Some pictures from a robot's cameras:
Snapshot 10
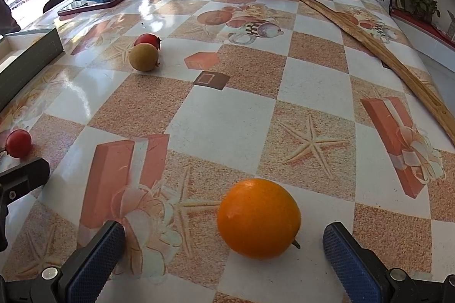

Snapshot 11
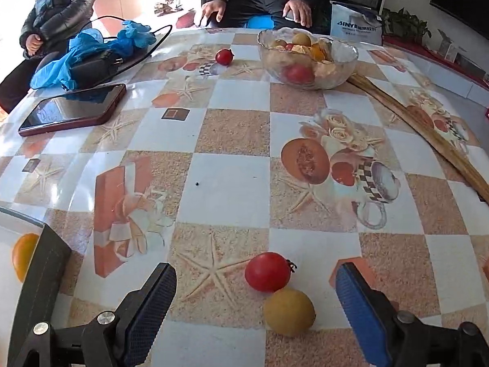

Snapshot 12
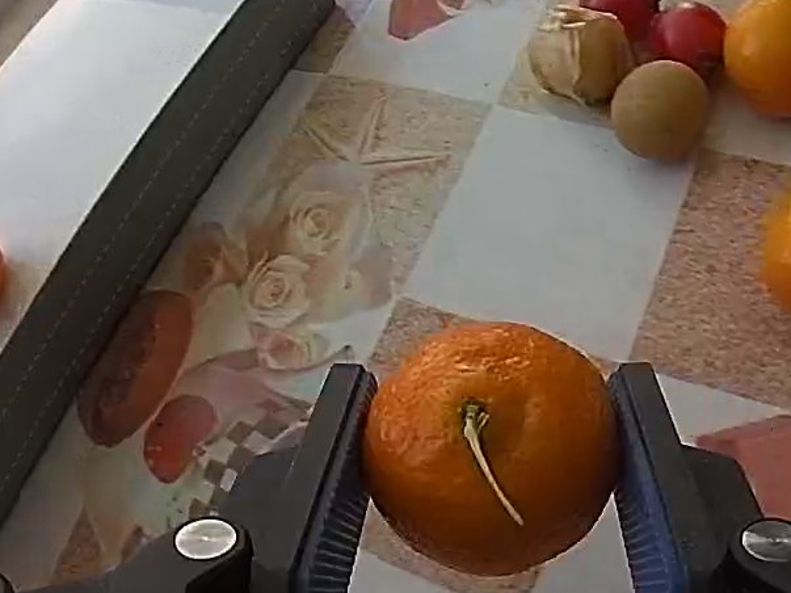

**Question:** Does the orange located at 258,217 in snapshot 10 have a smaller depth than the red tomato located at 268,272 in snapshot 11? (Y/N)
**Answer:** Y

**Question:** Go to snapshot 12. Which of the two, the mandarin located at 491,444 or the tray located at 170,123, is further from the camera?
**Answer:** the tray

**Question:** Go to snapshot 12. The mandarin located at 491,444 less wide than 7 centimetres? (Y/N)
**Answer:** Y

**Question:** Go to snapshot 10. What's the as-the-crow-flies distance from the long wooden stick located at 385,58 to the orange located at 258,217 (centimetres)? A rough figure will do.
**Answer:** ~24 centimetres

